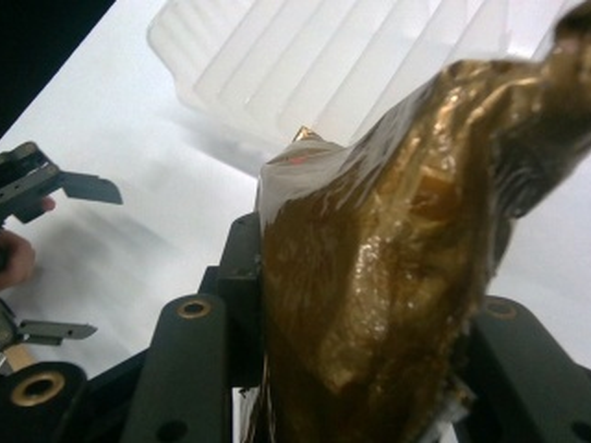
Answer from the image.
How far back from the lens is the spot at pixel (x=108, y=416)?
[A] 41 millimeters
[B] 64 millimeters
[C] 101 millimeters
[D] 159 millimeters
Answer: [B]
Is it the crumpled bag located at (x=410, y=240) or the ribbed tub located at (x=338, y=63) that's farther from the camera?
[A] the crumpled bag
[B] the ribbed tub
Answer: [B]
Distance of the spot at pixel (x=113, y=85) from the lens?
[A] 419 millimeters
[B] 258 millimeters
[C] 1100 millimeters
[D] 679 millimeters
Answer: [A]
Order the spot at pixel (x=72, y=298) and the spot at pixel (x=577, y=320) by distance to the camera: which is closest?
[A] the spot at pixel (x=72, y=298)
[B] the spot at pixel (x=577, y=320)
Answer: [B]
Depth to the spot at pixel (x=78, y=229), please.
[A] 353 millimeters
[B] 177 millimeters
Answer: [A]
